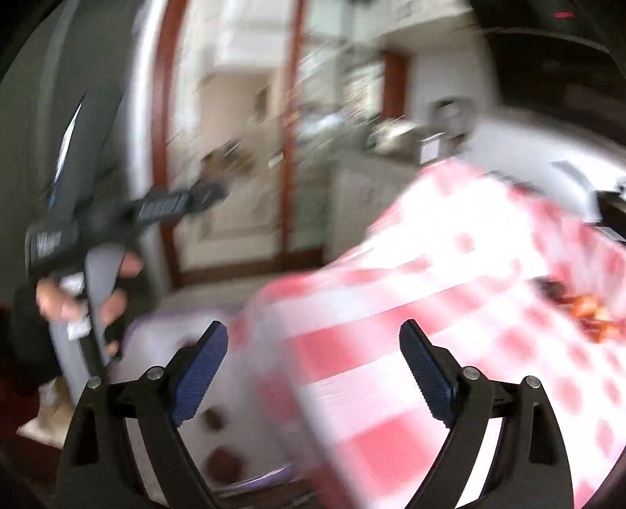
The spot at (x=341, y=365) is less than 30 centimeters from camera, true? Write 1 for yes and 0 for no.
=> 1
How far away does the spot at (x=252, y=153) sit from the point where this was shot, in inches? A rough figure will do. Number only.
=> 54
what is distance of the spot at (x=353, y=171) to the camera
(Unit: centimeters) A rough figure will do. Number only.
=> 121
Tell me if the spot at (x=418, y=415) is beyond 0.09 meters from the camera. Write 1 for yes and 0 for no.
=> 1
